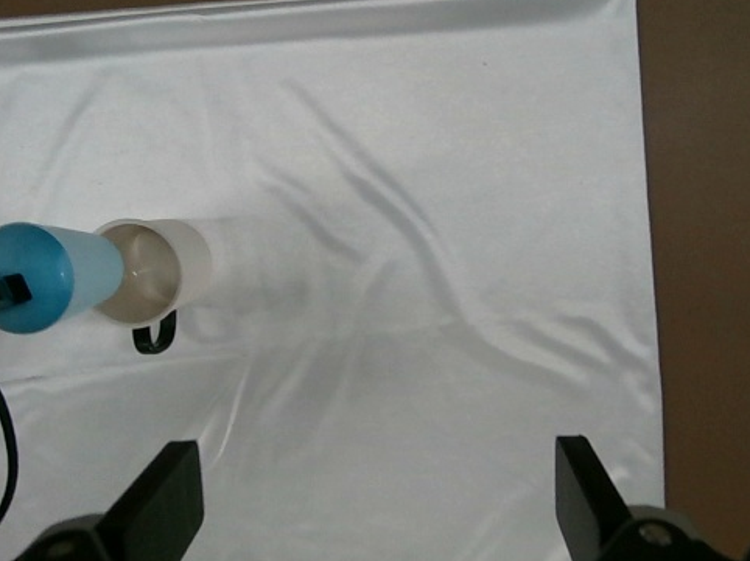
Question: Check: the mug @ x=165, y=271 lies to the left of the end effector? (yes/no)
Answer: Yes

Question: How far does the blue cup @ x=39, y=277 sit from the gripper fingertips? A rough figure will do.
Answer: About 0.30m

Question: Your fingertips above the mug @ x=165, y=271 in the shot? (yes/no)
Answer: No

